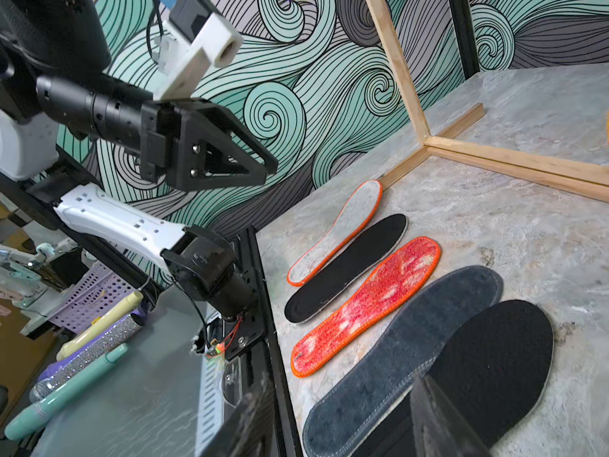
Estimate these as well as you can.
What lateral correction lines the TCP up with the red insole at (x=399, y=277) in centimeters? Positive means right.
8.1

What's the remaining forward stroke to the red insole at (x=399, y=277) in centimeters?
26.5

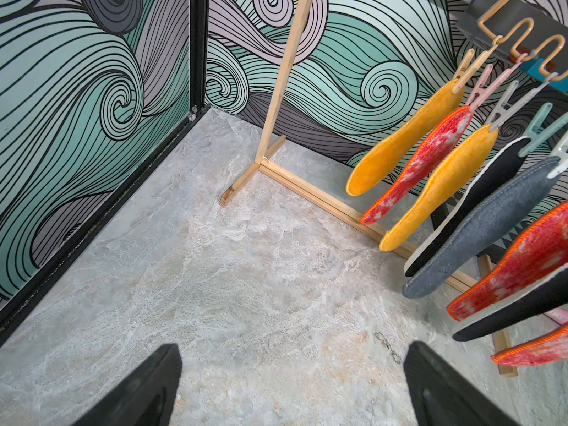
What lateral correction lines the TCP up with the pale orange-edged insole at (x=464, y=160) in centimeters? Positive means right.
24.9

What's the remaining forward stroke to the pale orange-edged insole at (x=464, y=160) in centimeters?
27.7

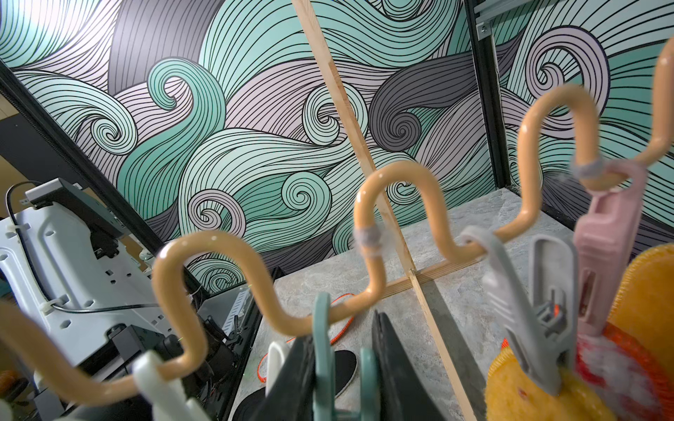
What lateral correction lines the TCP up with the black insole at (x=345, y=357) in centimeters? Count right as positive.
0.2

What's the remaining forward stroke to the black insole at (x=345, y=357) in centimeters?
21.8

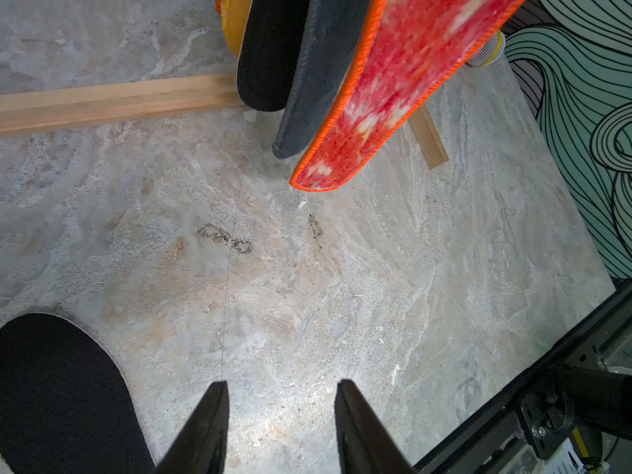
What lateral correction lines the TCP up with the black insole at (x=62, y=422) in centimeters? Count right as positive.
-16.0

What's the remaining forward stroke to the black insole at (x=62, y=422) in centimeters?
5.5

